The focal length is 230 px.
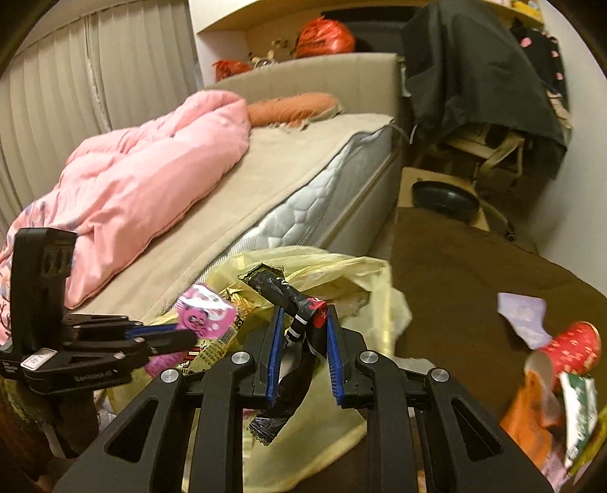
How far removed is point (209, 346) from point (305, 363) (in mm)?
103

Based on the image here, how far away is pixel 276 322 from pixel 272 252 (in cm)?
17.0

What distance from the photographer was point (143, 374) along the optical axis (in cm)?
17.7

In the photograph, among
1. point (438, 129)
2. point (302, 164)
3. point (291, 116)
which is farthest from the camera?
point (291, 116)

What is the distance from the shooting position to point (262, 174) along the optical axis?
50.6 cm

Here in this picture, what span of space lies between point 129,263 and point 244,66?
1749 millimetres

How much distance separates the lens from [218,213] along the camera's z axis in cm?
39.8

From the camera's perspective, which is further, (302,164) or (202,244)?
(302,164)

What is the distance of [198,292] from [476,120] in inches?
34.35

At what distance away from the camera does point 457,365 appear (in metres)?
0.161

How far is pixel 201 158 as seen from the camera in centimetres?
42.2

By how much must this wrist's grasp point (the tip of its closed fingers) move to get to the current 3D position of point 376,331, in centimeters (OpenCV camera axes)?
(5.5, 2.3, 4.1)

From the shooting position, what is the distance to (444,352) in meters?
0.173

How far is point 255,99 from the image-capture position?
4.004ft

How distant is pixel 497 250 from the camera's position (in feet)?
0.802

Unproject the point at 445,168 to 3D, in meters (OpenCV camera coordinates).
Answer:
(0.825, -0.500, 1.123)

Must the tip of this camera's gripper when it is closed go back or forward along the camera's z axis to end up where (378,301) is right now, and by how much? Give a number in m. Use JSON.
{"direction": "forward", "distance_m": 0.056}

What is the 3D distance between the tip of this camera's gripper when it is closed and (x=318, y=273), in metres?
0.116

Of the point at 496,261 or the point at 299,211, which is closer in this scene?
the point at 496,261

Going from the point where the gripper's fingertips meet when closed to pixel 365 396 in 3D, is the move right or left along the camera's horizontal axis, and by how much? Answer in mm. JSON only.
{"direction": "right", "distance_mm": 19}

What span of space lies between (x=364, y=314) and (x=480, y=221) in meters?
0.653

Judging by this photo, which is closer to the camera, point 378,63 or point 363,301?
point 363,301

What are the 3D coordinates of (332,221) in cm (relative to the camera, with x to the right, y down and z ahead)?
(7.1, -8.4, 58.6)

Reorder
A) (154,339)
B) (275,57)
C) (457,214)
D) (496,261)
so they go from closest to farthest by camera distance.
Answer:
(154,339)
(496,261)
(457,214)
(275,57)

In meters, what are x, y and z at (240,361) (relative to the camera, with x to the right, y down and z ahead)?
(-0.023, 0.038, 0.075)

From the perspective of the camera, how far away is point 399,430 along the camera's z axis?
0.045m

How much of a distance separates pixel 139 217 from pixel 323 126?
728mm
